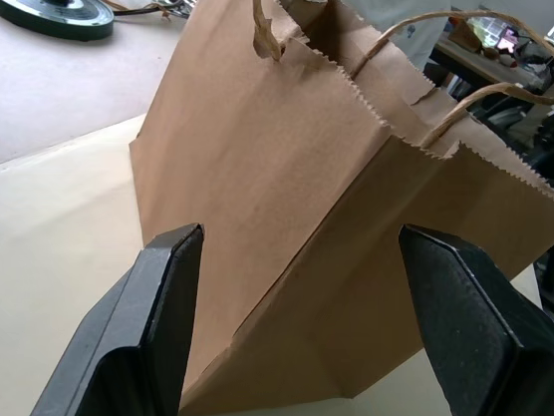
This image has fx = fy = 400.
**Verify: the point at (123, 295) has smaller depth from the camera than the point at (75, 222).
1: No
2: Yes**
2

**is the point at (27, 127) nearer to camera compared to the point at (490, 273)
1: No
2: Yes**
1

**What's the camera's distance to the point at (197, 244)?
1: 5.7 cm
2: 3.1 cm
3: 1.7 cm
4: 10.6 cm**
4

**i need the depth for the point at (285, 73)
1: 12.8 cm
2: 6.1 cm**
1

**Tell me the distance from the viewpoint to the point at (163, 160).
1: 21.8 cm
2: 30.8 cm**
1

